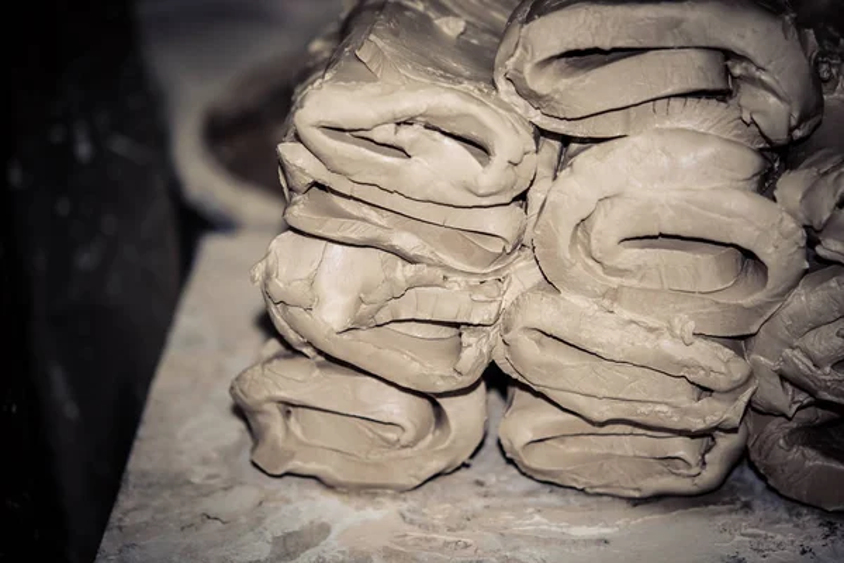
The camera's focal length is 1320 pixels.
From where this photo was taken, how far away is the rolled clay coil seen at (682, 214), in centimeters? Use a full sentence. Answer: The camera is separated from the rolled clay coil seen at (682, 214) by 77.6 centimeters.
